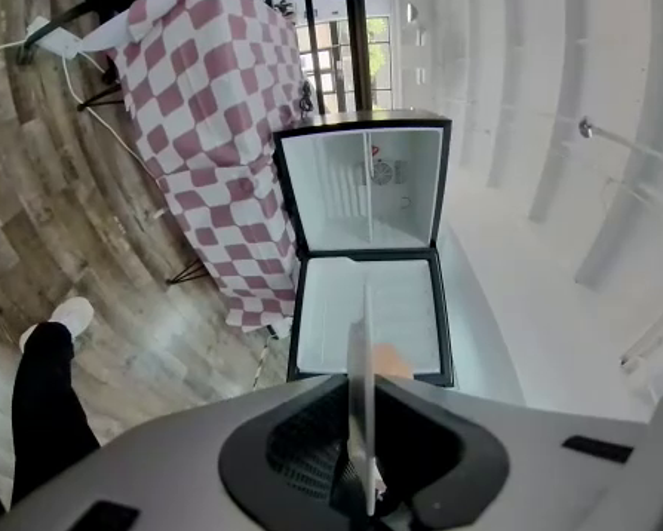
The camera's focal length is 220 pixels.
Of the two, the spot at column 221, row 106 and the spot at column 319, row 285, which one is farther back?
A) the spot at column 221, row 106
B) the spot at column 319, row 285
B
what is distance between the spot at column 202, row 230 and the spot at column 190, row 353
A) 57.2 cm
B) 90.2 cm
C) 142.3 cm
B
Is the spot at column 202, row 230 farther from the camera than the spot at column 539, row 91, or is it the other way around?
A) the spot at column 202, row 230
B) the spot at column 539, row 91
B
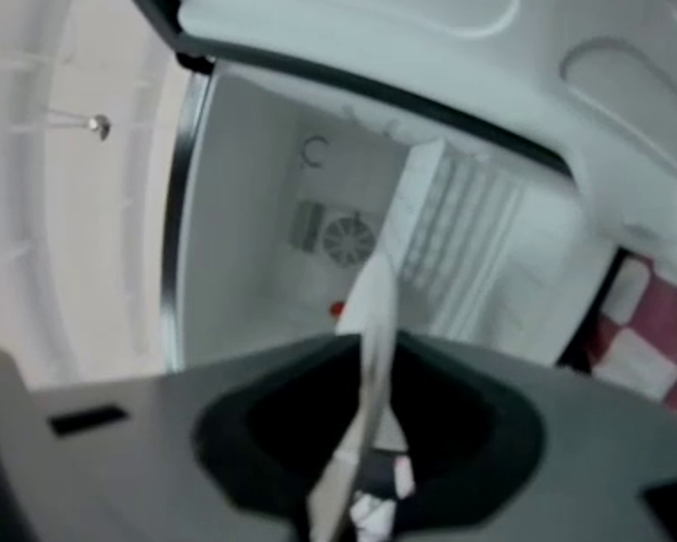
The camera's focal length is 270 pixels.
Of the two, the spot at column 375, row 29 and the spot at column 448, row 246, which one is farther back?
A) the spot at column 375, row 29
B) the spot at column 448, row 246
B
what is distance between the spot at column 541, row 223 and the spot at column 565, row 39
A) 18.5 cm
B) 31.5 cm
B
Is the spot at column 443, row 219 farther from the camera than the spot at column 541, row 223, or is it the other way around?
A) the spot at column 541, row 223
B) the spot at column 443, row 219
B
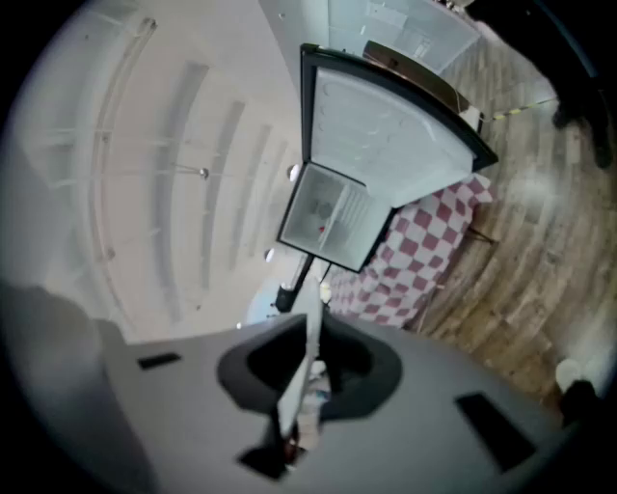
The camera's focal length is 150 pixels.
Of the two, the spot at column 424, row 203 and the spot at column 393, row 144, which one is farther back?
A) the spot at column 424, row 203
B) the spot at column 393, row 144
A
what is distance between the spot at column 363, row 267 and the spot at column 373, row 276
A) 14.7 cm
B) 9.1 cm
B
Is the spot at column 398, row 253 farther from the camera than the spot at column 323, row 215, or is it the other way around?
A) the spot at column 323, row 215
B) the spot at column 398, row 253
A
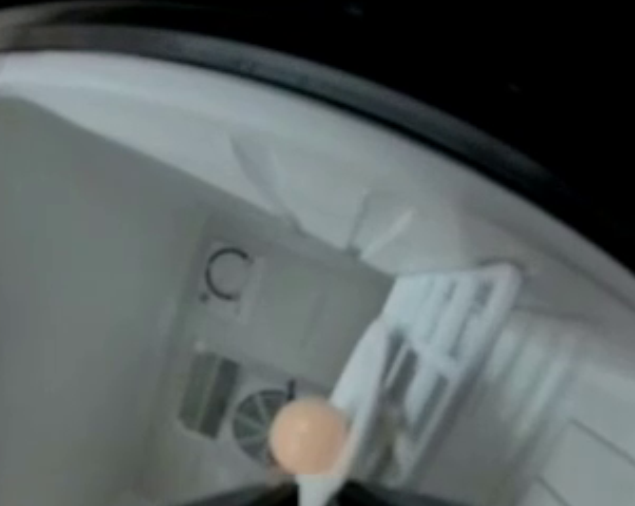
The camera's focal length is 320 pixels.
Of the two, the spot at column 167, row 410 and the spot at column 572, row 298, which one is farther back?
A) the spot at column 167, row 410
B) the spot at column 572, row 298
A
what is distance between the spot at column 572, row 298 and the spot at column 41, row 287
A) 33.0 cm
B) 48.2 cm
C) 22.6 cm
C
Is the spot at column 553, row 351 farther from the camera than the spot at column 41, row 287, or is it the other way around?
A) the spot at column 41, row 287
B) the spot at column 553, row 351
B
